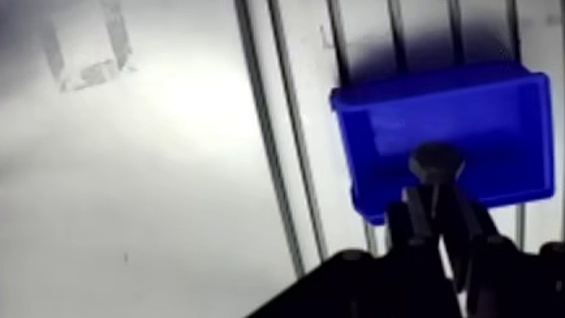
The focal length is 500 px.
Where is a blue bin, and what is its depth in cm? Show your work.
Location: (474, 107)
Endpoints: (347, 156), (551, 124)
Size in pixels = √((551 − 347)² + (156 − 124)²) = 206 px
Real size ≈ 16.9 cm
Depth = focal length × real size / size in pixels = 500 × 16.9 / 206 = 41.0 cm
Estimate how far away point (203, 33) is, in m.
0.41
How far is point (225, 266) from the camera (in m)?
0.50
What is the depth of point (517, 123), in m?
0.43
